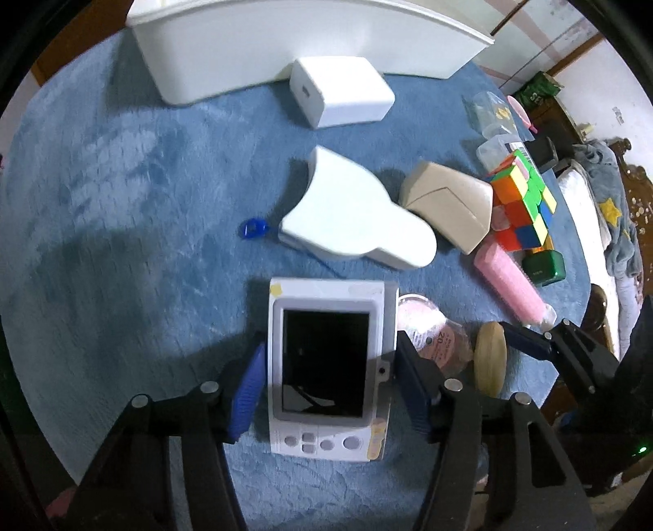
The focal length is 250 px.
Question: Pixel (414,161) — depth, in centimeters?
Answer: 17.6 centimeters.

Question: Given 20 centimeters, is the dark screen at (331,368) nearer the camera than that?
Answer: Yes.

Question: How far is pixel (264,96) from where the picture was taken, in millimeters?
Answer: 158 millimeters.

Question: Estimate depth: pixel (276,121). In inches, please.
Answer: 6.2 inches.

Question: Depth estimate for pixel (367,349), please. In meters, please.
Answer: 0.106 meters.

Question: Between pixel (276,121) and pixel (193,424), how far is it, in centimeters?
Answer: 18.6 centimeters.

